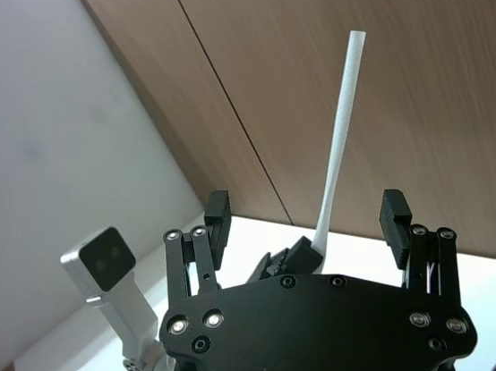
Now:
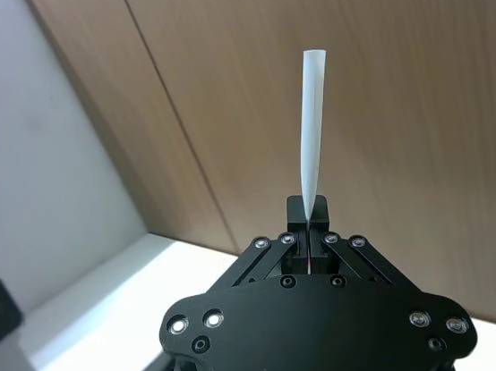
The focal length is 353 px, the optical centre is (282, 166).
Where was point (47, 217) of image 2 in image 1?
[116, 200]
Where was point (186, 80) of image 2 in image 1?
[235, 64]
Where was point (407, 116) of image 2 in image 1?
[449, 78]
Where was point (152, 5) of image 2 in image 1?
out of view
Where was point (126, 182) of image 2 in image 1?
[182, 165]
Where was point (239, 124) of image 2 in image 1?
[287, 100]
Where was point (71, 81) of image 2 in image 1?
[126, 75]
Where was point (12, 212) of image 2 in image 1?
[88, 196]
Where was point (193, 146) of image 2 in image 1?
[244, 125]
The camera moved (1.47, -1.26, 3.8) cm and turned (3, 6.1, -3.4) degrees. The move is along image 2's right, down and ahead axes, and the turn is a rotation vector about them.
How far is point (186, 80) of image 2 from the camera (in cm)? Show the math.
In image 1: (235, 64)
Lens distortion: small
Corrected for the turn = (235, 64) rotated by (-3, -6.1, 3.4) degrees = (203, 78)
Disparity in x = 203 - 186 = 17 px
Pixels from centre = 203 - 282 = -79 px
Depth = (focal length * move right - pixels from centre * move ahead) / disparity = (353 * 1.47 - (-79) * 3.8) / 17 = (518.91 - (-300.2)) / 17 = 819.11 / 17 = 48.2 cm
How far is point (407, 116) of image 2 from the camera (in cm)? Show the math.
In image 1: (449, 78)
Lens distortion: small
Corrected for the turn = (449, 78) rotated by (-3, -6.1, 3.4) degrees = (408, 109)
Disparity in y = 109 - 116 = -7 px, too small to triangulate
Depth by eye ~ 31.2 cm
